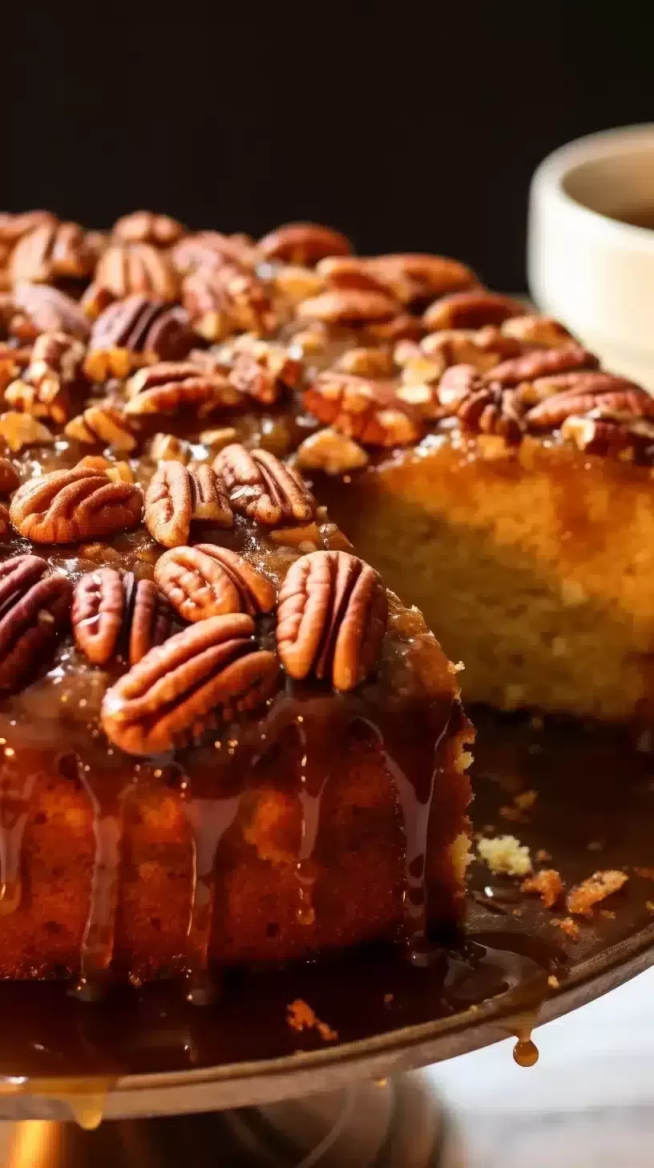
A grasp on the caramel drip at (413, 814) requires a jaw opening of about four millimetres.
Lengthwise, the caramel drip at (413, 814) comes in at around thirty-seven millimetres.
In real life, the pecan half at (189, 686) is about thirty millimetres long.
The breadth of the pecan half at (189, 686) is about sixteen millimetres.
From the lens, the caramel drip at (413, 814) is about three hundred twenty-six millimetres away.
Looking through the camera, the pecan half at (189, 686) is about three hundred eight millimetres away.
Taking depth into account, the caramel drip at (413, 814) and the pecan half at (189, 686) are forty-seven millimetres apart.
